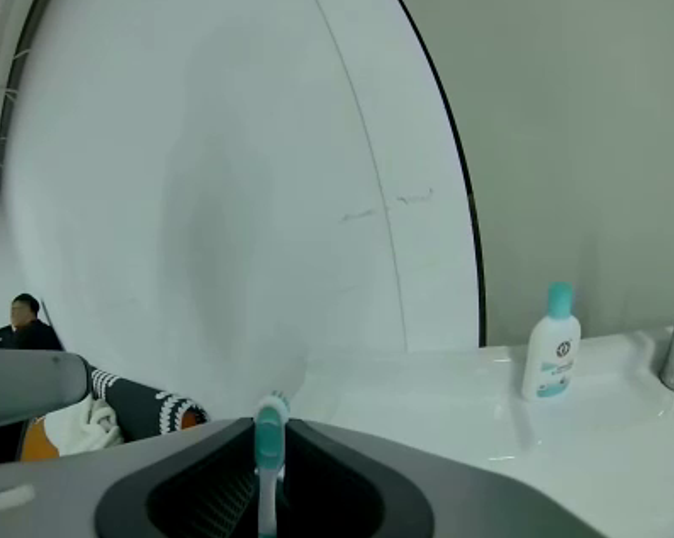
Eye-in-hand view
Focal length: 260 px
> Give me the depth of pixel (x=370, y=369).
I'd estimate 34.8 centimetres.
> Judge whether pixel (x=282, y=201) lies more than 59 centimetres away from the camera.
No
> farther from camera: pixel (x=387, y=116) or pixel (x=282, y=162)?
That's pixel (x=282, y=162).
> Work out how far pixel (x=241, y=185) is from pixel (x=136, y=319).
~53.4 centimetres
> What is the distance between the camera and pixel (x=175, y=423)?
It's about 50.4 centimetres away.
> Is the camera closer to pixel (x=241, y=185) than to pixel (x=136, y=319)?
Yes
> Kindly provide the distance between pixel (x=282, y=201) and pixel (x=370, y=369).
Looks like 27.0 centimetres.
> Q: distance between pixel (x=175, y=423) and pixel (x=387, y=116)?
Close to 78.1 centimetres.
